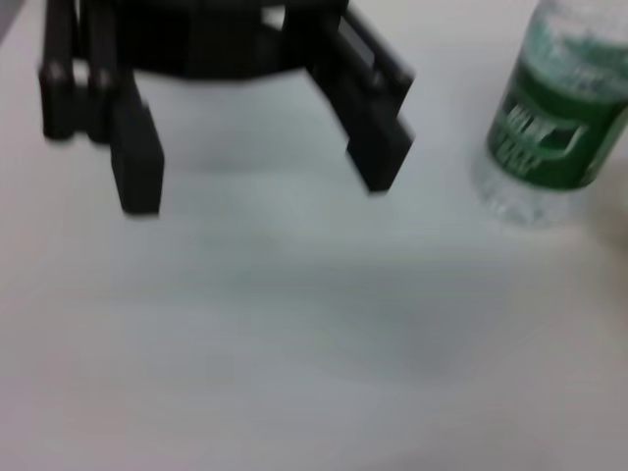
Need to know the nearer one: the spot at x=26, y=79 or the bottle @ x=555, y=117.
the bottle @ x=555, y=117
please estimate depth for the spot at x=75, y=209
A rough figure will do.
0.30 m
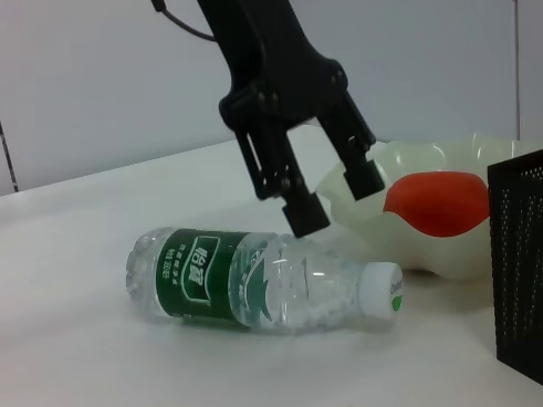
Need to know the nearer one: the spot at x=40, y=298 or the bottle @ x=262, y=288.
the bottle @ x=262, y=288
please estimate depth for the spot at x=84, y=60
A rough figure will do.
0.85 m
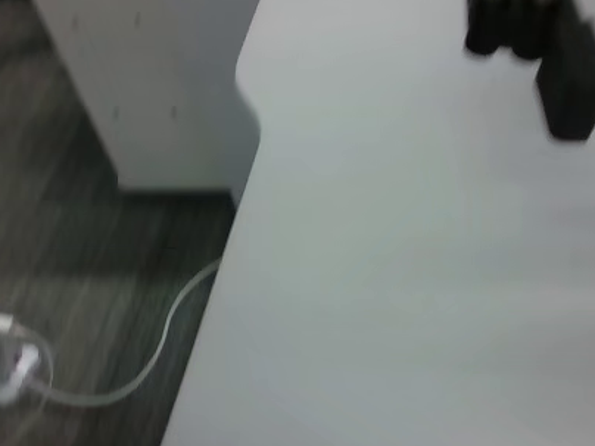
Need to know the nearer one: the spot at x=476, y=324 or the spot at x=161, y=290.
the spot at x=476, y=324
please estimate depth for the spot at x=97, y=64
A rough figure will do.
1.33 m
